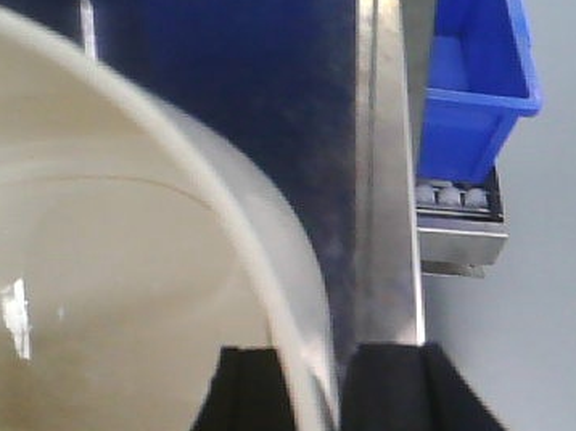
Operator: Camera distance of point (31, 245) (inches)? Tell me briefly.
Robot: About 7.1 inches from the camera.
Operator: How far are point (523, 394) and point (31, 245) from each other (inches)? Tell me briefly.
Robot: 40.6 inches
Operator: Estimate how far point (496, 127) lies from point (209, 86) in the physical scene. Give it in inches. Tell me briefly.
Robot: Best guess: 24.8 inches.
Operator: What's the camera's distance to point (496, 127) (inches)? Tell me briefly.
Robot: 37.5 inches or so.
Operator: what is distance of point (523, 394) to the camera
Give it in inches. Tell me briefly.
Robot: Its depth is about 43.6 inches.
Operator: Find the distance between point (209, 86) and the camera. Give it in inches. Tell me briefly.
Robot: About 15.6 inches.
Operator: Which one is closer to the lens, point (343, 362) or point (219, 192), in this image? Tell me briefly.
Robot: Point (219, 192) sits closer.
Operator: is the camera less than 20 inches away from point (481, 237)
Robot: no
